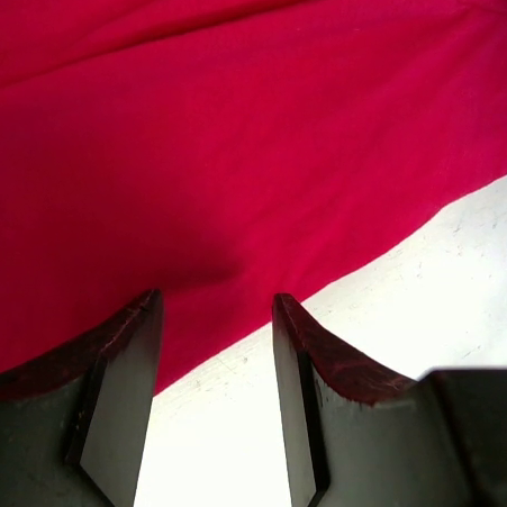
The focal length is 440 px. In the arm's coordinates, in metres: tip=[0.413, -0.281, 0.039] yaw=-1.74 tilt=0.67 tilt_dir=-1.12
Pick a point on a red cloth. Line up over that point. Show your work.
Red cloth: at (222, 142)
Where the gripper would land: (200, 286)
Gap right in the picture ≈ 0.009 m
Gap up in the picture ≈ 0.051 m
Picture right, in the arm's axes = (cos(yaw), sin(yaw)) = (cos(-1.74), sin(-1.74)) = (-0.168, -0.986)
Picture up, in the arm's axes = (-sin(yaw), cos(yaw)) = (0.986, -0.168)
Move = gap right × picture right + gap up × picture up = 0.009 × (-0.168, -0.986) + 0.051 × (0.986, -0.168) = (0.049, -0.017) m
New position = tip + move = (0.413, -0.281) + (0.049, -0.017) = (0.462, -0.298) m
Distance to move = √(0.049² + (-0.017)²) = 0.052 m
Already lined up (within 0.02 m)? 0.052 ≥ 0.02, so no
